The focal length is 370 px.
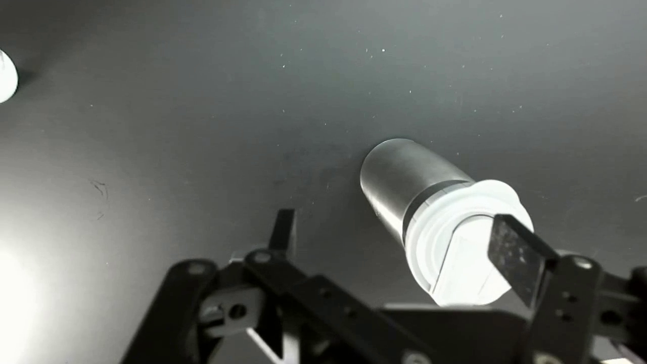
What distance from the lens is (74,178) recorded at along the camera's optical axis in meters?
0.473

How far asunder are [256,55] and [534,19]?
13.40 inches

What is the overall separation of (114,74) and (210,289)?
439 millimetres

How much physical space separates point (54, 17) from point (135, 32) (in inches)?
3.60

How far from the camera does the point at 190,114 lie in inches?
18.10

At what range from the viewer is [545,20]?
45.2 cm

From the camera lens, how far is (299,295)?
91 mm

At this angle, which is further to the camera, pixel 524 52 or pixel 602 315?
pixel 524 52

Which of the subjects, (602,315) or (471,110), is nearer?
(602,315)

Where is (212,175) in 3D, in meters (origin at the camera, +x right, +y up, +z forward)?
(-0.146, 0.011, 0.479)

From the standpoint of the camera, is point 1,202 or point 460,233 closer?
point 460,233

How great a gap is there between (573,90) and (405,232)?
35.9cm

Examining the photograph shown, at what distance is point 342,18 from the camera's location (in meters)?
0.442

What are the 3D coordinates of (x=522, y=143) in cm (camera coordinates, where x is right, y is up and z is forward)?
(25.8, 5.3, 48.6)

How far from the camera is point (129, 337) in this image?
1.739 ft

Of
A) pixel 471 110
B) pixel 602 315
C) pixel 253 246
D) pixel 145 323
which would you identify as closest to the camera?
pixel 145 323

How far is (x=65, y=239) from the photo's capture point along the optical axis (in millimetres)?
492

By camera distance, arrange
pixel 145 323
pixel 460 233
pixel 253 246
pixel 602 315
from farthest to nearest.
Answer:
pixel 253 246
pixel 460 233
pixel 602 315
pixel 145 323

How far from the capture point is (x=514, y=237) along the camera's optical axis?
0.142 meters

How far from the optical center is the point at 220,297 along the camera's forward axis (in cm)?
10.9

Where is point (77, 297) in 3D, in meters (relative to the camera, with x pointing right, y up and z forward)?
(-0.343, -0.157, 0.512)

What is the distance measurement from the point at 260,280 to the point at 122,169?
0.441 m

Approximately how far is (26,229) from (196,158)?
24.6 centimetres
